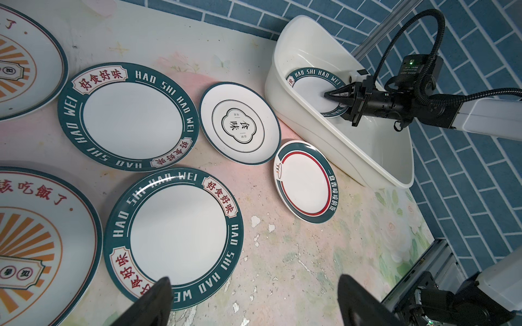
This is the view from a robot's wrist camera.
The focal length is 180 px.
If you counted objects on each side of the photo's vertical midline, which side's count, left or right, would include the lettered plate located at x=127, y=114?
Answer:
left
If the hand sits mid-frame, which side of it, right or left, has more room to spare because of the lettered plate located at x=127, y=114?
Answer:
right
